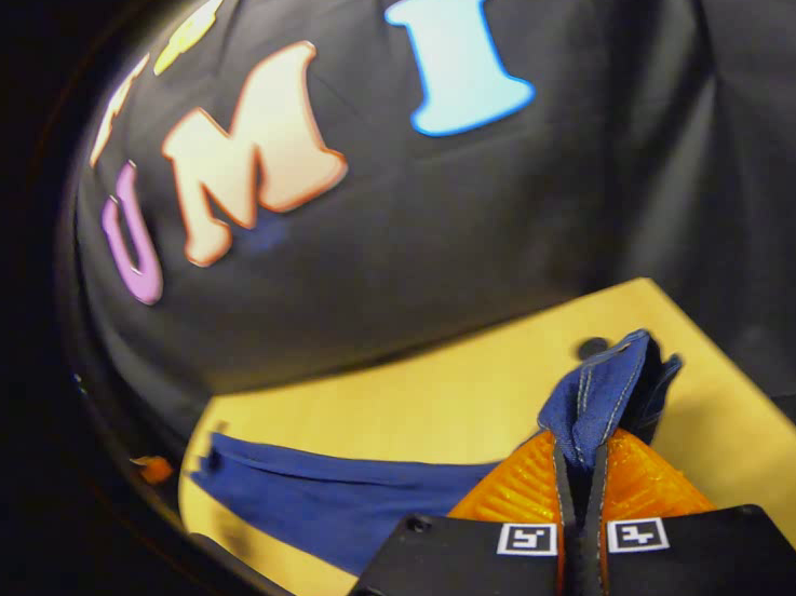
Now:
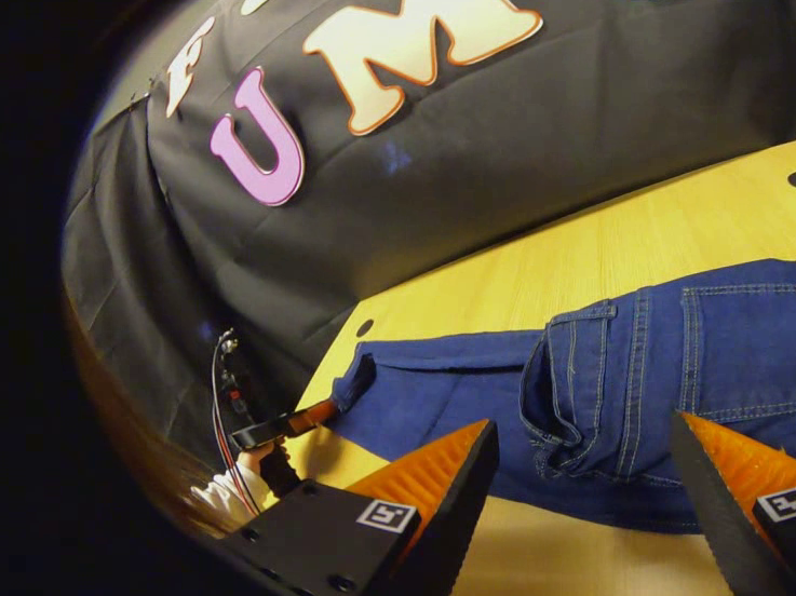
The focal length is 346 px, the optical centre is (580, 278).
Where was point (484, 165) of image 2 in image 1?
[287, 308]
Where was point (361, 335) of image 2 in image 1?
[217, 429]
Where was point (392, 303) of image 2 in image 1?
[239, 410]
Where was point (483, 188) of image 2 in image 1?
[288, 326]
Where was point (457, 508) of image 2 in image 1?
on the gripper
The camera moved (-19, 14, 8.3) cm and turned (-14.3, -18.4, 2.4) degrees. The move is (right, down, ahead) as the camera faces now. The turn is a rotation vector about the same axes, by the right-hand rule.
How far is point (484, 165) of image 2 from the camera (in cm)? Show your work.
Same point in image 1: (287, 308)
Lens distortion: too large to triangulate
Depth by eye ~ 47.3 cm
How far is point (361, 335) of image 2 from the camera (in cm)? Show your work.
Same point in image 1: (217, 429)
Lens distortion: too large to triangulate
Depth by eye ~ 54.8 cm
